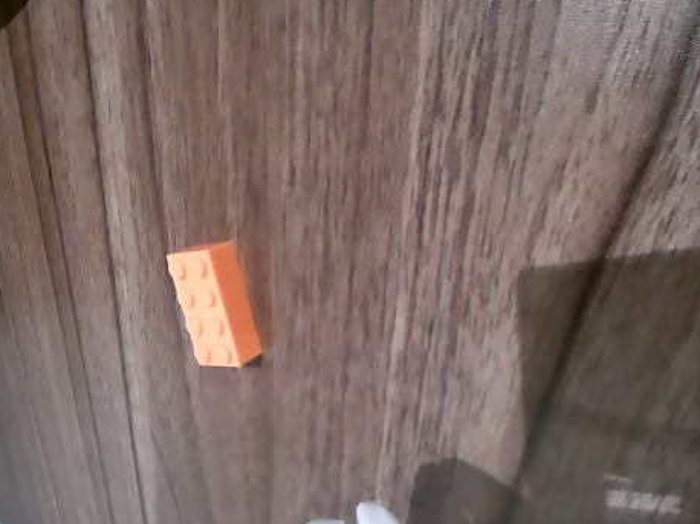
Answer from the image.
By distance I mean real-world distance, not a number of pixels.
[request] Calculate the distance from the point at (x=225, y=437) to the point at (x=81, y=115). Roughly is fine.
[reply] About 12 centimetres.
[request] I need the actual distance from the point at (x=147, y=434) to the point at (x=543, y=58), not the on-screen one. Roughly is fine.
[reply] About 18 centimetres.
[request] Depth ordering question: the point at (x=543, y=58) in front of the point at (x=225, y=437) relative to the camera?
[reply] Yes.
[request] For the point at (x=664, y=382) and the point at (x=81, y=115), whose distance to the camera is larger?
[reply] The point at (x=81, y=115).
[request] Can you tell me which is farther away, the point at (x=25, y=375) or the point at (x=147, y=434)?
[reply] The point at (x=25, y=375).
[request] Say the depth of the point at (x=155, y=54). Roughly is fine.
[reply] About 15 centimetres.
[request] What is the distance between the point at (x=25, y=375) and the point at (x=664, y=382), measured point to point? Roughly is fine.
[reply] About 26 centimetres.
